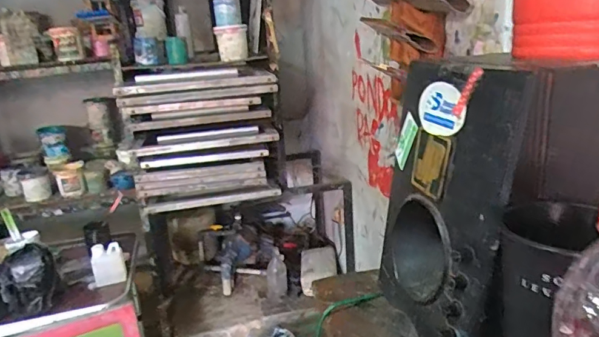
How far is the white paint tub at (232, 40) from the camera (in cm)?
181.3
